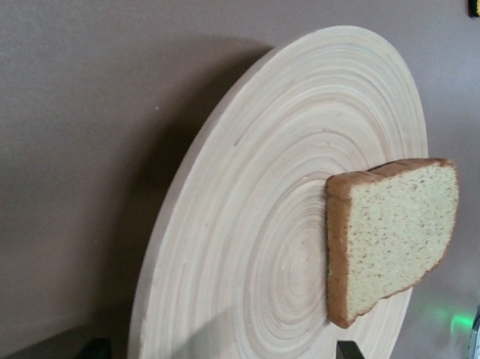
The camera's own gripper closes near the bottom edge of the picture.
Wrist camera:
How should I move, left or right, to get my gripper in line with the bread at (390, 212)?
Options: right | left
right
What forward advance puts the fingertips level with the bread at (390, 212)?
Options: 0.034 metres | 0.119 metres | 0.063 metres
0.119 metres
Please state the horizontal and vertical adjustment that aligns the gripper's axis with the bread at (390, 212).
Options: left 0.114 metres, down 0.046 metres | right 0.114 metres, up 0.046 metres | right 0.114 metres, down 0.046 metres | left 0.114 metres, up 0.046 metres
right 0.114 metres, up 0.046 metres
